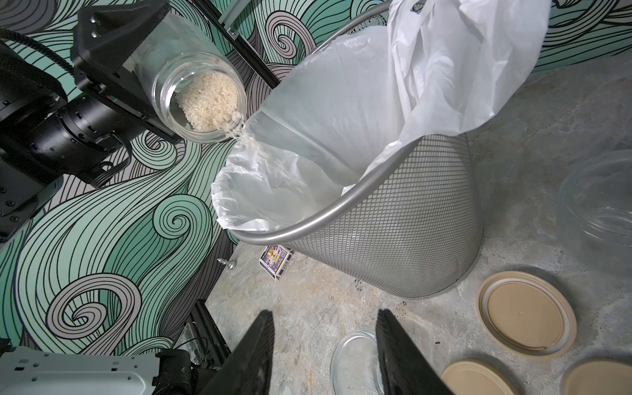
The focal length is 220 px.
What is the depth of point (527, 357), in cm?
24.2
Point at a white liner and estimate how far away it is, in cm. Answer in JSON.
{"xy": [342, 102], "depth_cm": 33.6}
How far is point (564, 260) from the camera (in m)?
0.261
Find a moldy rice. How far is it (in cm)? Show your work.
Position in the image: (208, 99)
Endpoints: (188, 121), (233, 80)
Size in the image = √((233 - 188)² + (121 - 80)²) = 61 px
Actual size ≈ 5.8 cm
Depth = focal length · actual size / size in the image = 220 · 5.8 / 61 = 20.9 cm
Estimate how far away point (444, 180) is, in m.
0.168
